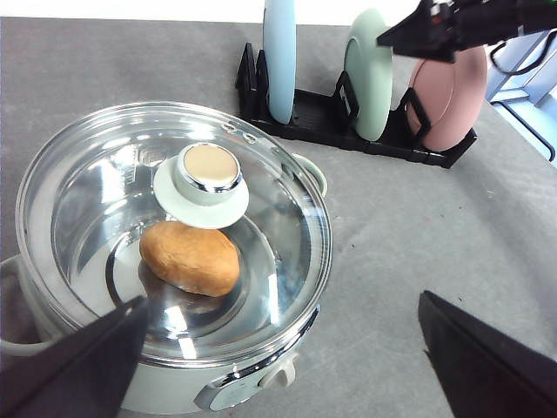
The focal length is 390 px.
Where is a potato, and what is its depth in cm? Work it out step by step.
Position in the image: (194, 259)
Opposite edges: (139, 247), (239, 268)
Size in the image = √((239 - 139)² + (268 - 247)²) = 102 px
Real size ≈ 9.0 cm
Distance = focal length × real size / size in the image = 390 × 9.0 / 102 = 34.4 cm
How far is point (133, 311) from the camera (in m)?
0.112
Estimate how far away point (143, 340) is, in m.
0.119
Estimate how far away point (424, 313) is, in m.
0.120
